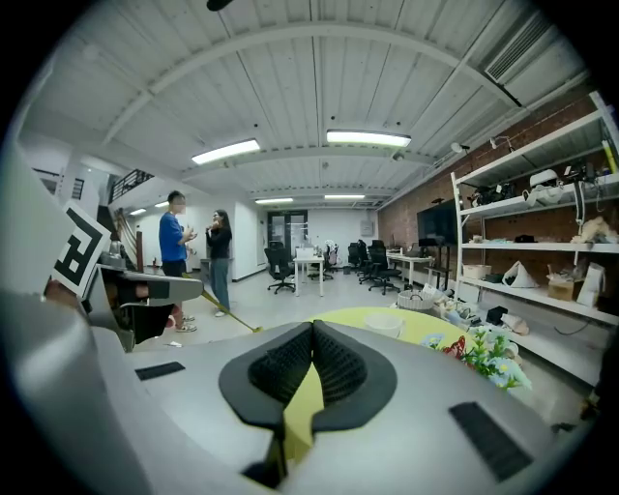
how far away is the table located at (430,327) from the camera in this shot
(A) 0.45 metres
(B) 0.06 metres
(C) 0.23 metres
(D) 0.11 metres
A
The surface at (242,188) or the surface at (363,167): which one is farther away from the camera?
(A) the surface at (363,167)
(B) the surface at (242,188)
B
Now determine: the surface at (271,157) or the surface at (280,175), which is farther from the camera?
(A) the surface at (271,157)
(B) the surface at (280,175)
B
Camera distance of the surface at (199,151)?
(A) 3.74 metres
(B) 1.45 metres
(C) 2.32 metres
C
